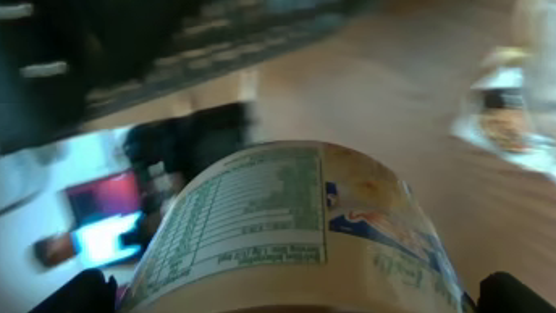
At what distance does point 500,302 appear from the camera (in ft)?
0.277

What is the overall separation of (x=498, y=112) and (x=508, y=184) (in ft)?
0.281

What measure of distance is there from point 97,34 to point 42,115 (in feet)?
0.113

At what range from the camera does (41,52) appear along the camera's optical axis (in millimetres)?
183

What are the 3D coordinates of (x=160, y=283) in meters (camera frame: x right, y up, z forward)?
(-0.017, -0.018, 0.079)

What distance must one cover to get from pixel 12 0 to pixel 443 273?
162 millimetres

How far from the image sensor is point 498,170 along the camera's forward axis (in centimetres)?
36.1

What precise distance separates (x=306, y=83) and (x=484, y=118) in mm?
385

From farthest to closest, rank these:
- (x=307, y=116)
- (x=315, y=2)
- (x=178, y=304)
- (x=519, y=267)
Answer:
1. (x=307, y=116)
2. (x=315, y=2)
3. (x=519, y=267)
4. (x=178, y=304)

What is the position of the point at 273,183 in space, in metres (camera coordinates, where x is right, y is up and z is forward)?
(-0.001, -0.004, 0.092)

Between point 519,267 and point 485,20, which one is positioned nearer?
point 485,20

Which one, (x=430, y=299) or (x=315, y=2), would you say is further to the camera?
(x=315, y=2)

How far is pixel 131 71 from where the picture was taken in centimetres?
19.7

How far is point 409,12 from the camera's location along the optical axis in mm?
412

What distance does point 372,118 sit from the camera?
1.701 feet

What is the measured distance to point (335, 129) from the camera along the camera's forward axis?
613 mm

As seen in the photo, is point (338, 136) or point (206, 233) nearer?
point (206, 233)

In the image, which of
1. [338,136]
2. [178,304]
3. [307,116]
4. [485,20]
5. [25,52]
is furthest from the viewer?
[307,116]

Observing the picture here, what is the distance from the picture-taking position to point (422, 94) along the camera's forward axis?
42.6cm

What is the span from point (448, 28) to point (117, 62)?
0.262 meters

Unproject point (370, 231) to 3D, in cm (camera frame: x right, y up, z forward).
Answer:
(1.4, -1.1, 8.1)

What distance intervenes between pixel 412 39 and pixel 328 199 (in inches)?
14.21

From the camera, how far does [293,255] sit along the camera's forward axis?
74 millimetres
